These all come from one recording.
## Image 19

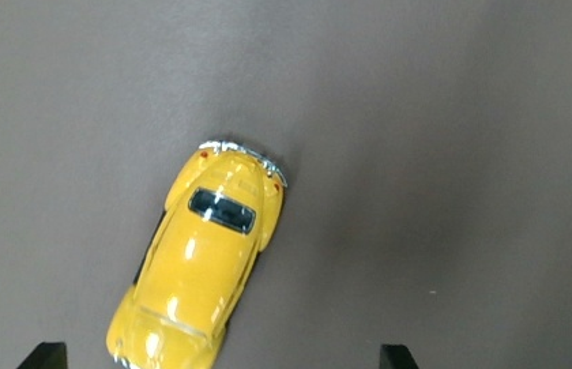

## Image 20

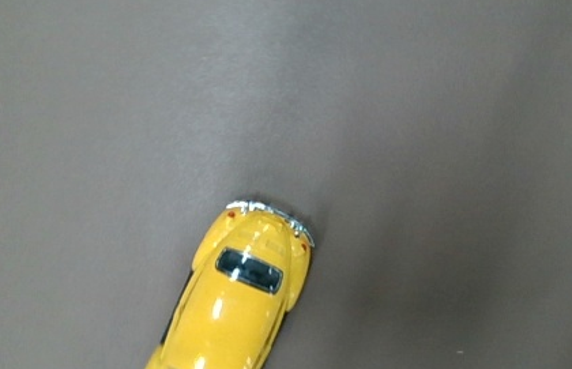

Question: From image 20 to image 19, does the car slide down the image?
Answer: no

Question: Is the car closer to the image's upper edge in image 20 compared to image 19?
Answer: no

